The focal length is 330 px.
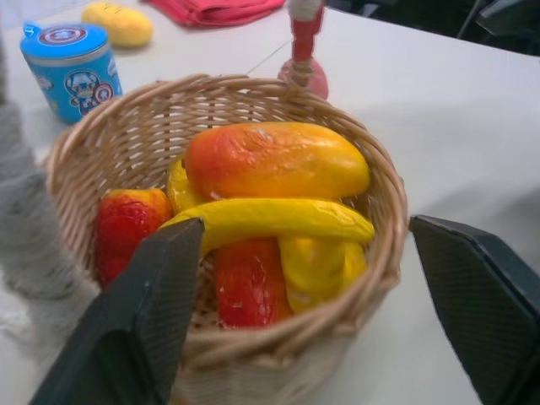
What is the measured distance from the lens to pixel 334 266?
17.7 cm

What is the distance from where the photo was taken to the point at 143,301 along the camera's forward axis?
60 mm

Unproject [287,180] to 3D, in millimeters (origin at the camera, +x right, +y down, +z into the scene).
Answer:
(10, -14, 200)

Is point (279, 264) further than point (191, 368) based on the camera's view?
Yes

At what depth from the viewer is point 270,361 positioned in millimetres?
111

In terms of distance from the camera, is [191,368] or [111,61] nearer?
[191,368]

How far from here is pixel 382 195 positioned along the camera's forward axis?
196mm

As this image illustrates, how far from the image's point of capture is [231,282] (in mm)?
199

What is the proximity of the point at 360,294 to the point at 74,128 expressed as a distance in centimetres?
17.5

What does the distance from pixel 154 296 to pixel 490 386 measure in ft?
0.23

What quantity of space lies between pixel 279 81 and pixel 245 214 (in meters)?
0.12

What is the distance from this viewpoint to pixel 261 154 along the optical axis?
20.1 centimetres

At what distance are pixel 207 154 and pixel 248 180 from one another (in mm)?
33

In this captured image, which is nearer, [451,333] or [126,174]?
[451,333]

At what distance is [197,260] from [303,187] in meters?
0.12

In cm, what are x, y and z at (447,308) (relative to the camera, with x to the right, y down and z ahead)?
(4.4, 2.6, 8.2)

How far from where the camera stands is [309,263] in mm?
179

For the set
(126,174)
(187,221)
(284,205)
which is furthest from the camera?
(126,174)

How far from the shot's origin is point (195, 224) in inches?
3.79

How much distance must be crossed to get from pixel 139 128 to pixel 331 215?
14.6cm

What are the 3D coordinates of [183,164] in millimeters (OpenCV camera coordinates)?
(-60, -27, 231)

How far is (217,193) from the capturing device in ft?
0.69

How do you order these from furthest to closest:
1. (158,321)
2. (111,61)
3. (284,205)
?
(111,61), (284,205), (158,321)
